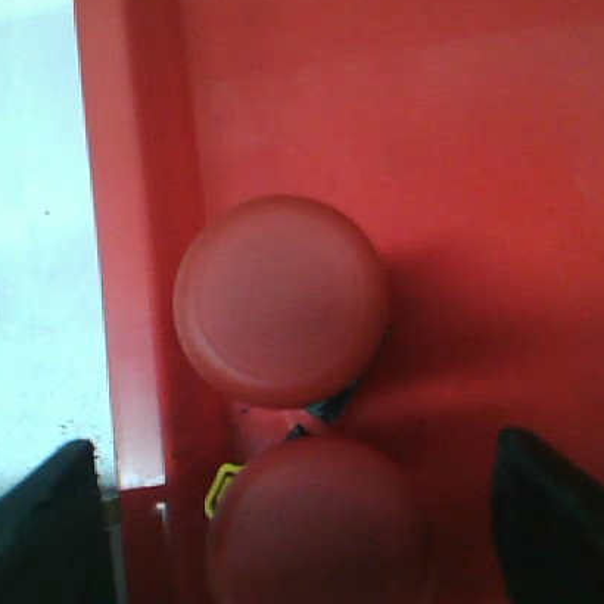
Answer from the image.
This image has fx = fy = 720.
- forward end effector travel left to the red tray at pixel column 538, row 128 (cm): 11.1
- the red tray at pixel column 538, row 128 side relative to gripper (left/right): right
